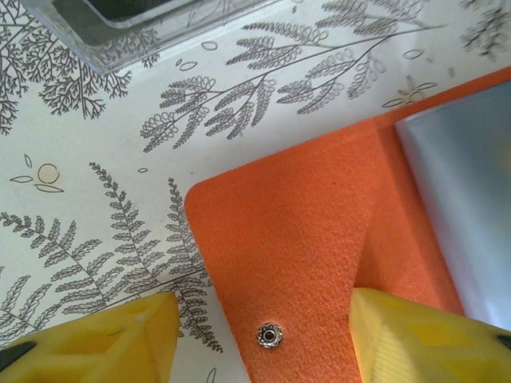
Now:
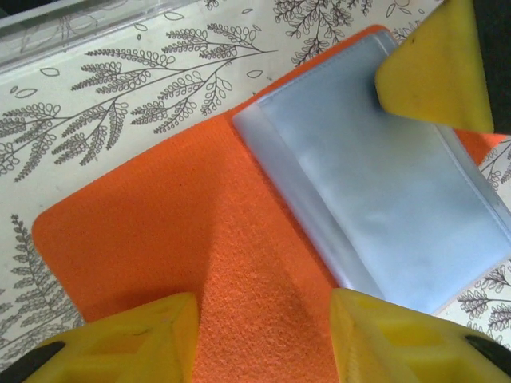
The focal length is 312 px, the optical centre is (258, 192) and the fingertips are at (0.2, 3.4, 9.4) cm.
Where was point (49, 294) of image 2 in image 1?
[191, 252]
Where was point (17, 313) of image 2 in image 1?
[167, 262]
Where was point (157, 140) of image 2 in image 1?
[301, 122]
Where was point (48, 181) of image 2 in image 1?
[199, 151]
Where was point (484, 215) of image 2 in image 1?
out of view
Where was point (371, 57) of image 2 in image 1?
out of view
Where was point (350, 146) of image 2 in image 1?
out of view
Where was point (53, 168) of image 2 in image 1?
[204, 140]
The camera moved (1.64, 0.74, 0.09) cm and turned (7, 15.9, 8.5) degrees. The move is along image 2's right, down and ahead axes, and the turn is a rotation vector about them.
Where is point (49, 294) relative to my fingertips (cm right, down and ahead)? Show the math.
In image 1: (191, 252)
Lens distortion: small
With the camera's turn undone = (191, 252) rotated by (-7, -15.9, -8.5) degrees = (102, 319)
Disparity in x = 102 − 49 = 53 px
Pixels from centre = 102 − 258 = -156 px
Depth = (focal length × move right − pixels from centre × move ahead) ÷ disparity = (312 × 1.64 − (-156) × 0.09) ÷ 53 = (511.68 − (-14.04)) ÷ 53 = 525.72 ÷ 53 = 9.9 cm
Right of the camera = (x − centre x) × depth ÷ focal length = (49 − 258) × 9.9 ÷ 312 = -6.6 cm
Down from the camera = (y − centre y) × depth ÷ focal length = (294 − 192) × 9.9 ÷ 312 = 3.2 cm
From the fingertips = (right, down, depth) − fingertips = (-6.6, 3.2, 9.9) − (0.2, 3.4, 9.4) = (-6.8, -0.2, 0.5) cm
Is that point where the fingertips would close? no
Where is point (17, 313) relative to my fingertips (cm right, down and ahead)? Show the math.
In image 1: (167, 262)
Lens distortion: small
With the camera's turn undone = (167, 262) rotated by (-7, -15.9, -8.5) degrees = (73, 338)
Disparity in x = 73 − 17 = 56 px
Pixels from centre = 73 − 258 = -185 px
Depth = (focal length × move right − pixels from centre × move ahead) ÷ disparity = (312 × 1.64 − (-185) × 0.09) ÷ 56 = (511.68 − (-16.65)) ÷ 56 = 528.33 ÷ 56 = 9.4 cm
Right of the camera = (x − centre x) × depth ÷ focal length = (17 − 258) × 9.4 ÷ 312 = -7.3 cm
Down from the camera = (y − centre y) × depth ÷ focal length = (313 − 192) × 9.4 ÷ 312 = 3.6 cm
From the fingertips = (right, down, depth) − fingertips = (-7.3, 3.6, 9.4) − (0.2, 3.4, 9.4) = (-7.5, 0.2, 0.0) cm
Is that point where the fingertips would close? no
